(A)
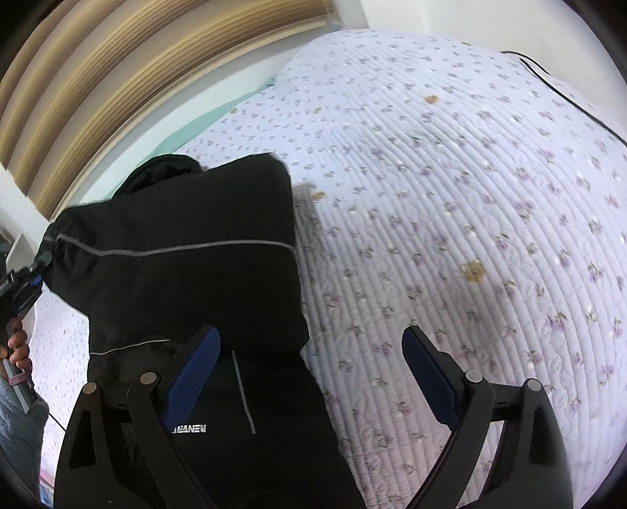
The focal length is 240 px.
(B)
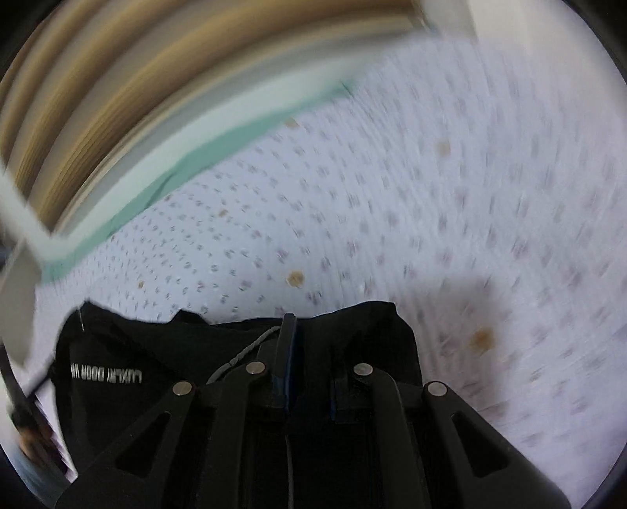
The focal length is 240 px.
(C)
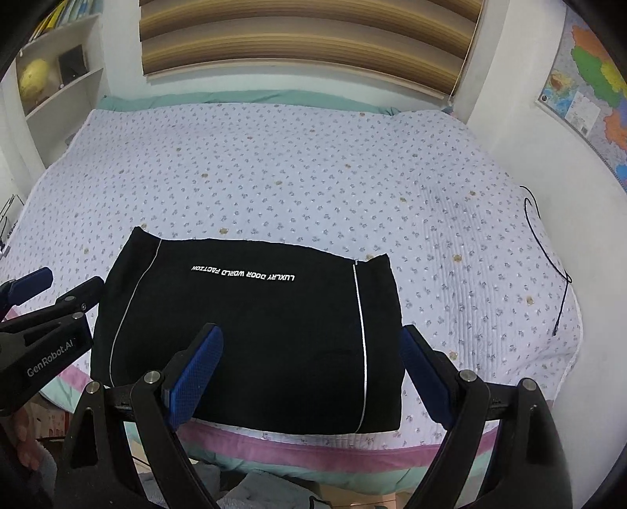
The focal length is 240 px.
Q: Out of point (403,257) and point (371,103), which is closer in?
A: Point (403,257), it seems.
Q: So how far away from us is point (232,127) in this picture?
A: Approximately 56.2 cm.
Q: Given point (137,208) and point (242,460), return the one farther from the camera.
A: I think point (137,208).
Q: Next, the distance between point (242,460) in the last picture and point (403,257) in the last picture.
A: Roughly 40.2 cm in a straight line.
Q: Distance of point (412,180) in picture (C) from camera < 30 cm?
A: no
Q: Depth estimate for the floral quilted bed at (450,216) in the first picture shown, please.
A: Its depth is about 19.7 cm.
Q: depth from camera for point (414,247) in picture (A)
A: Looks like 21.9 cm.
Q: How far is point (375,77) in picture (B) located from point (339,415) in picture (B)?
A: Best guess: 34.8 cm.
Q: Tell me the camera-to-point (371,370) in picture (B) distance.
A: Its depth is about 7.8 cm.
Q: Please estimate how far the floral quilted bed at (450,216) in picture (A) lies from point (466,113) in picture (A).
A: Somewhere around 12.3 cm.
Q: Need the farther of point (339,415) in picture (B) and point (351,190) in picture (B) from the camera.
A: That's point (351,190) in picture (B).
